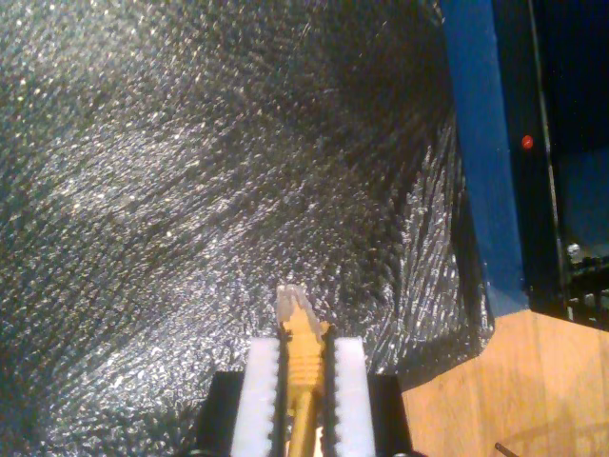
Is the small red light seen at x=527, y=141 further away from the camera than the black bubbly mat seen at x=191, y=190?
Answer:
yes
